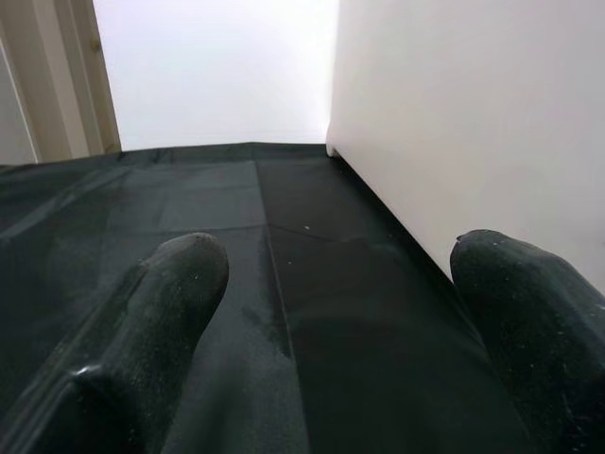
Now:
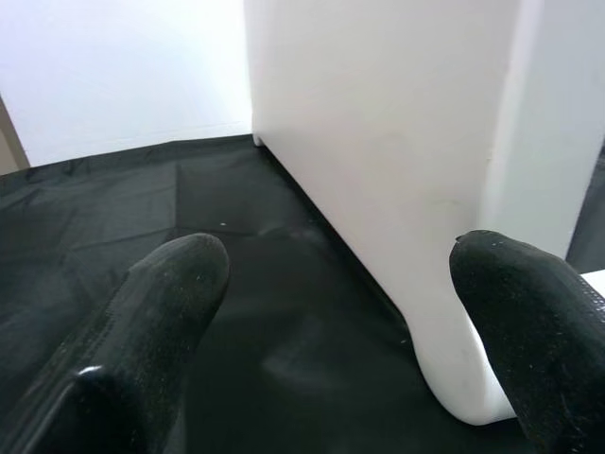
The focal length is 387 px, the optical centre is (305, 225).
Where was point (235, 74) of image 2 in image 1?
[318, 85]
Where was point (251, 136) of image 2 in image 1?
[325, 146]
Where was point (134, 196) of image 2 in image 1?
[217, 189]
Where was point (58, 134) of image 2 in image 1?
[148, 123]
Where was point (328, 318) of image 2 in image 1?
[418, 331]
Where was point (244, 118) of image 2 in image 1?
[319, 128]
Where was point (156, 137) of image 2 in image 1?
[235, 136]
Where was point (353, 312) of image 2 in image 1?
[442, 329]
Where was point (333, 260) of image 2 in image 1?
[417, 276]
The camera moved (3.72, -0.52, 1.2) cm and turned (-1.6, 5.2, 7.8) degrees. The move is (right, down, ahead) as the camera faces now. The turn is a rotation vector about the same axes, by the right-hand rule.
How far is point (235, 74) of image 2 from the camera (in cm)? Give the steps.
Match in image 1: (318, 85)
Lens distortion: small
Corrected for the turn = (318, 85) rotated by (1.6, -5.2, -7.8) degrees = (263, 74)
Shift in x = 263 - 235 = 28 px
Pixels from centre = 263 - 305 = -42 px
Depth = (focal length * move right - pixels from centre * move ahead) / shift = (387 * 3.72 - (-42) * 1.2) / 28 = (1439.64 - (-50.4)) / 28 = 1490.04 / 28 = 53.2 cm
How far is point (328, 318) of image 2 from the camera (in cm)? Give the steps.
Match in image 1: (418, 331)
Lens distortion: small
Corrected for the turn = (418, 331) rotated by (1.6, -5.2, -7.8) degrees = (392, 304)
Shift in x = 392 - 328 = 64 px
Pixels from centre = 392 - 305 = 87 px
Depth = (focal length * move right - pixels from centre * move ahead) / shift = (387 * 3.72 - 87 * 1.2) / 64 = (1439.64 - 104.4) / 64 = 1335.24 / 64 = 20.9 cm
